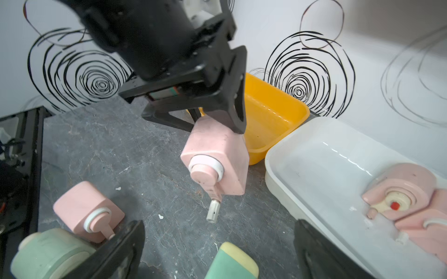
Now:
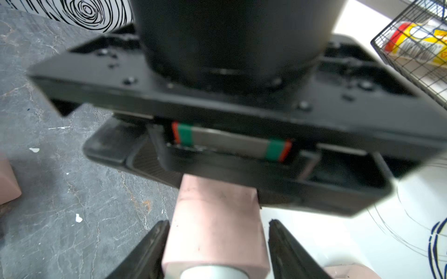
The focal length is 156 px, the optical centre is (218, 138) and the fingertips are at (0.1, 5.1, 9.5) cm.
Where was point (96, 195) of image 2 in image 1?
[164, 200]
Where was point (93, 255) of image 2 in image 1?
[179, 234]
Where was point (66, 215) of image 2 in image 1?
[153, 217]
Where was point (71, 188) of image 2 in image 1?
[148, 201]
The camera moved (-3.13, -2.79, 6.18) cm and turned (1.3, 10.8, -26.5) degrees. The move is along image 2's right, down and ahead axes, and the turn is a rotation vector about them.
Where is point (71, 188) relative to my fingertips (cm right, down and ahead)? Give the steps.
Match in image 1: (148, 201)
Lens distortion: small, but non-square pixels can throw off triangulation
Depth ≈ 21.7 cm
Right of the camera ≈ -20.5 cm
Down from the camera ≈ 6.5 cm
Offset = (right, down, depth) − fingertips = (-20.5, 6.5, 21.7) − (0.1, 5.1, 9.5) = (-20.6, 1.4, 12.2) cm
Between the fingers? no
